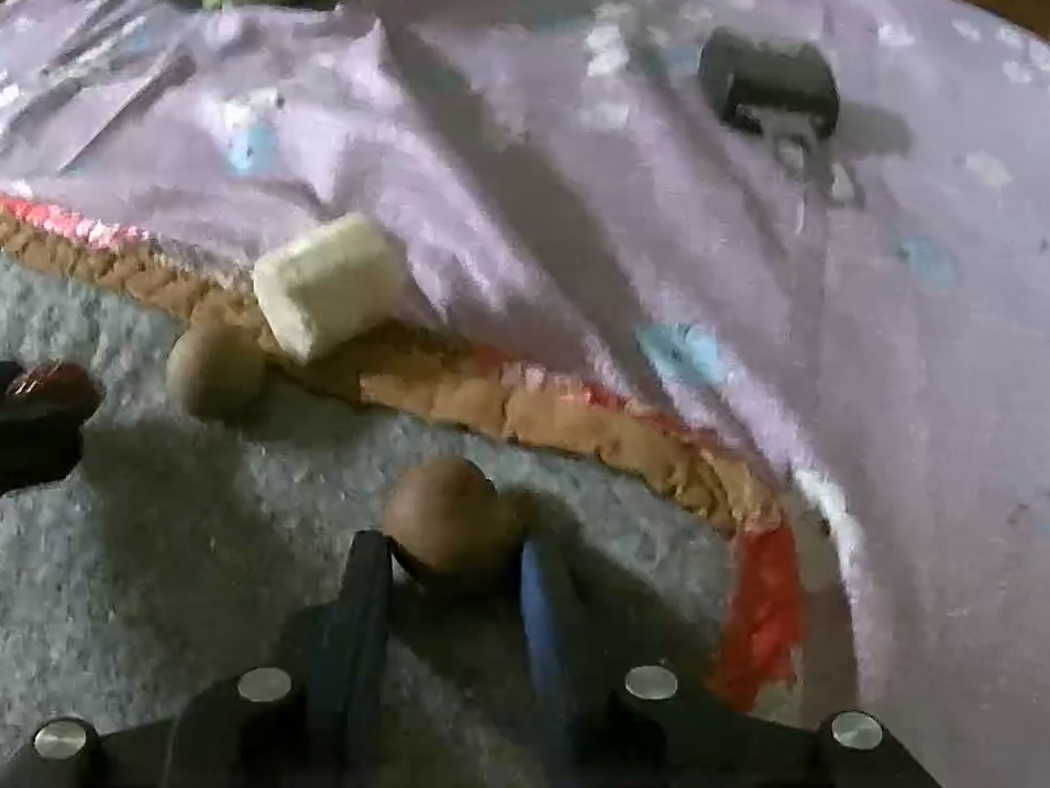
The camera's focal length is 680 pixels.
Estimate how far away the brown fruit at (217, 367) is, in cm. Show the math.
Real span ≈ 2.2 cm
Edges: (193, 415), (237, 328)
Span in pixels = √((237 - 193)² + (415 - 328)²) = 97 px
Distance = focal length · real span / span in pixels = 680 · 2.2 / 97 = 15.4 cm
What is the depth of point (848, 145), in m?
0.214
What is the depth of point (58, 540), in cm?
13.9
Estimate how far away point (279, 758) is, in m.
0.069
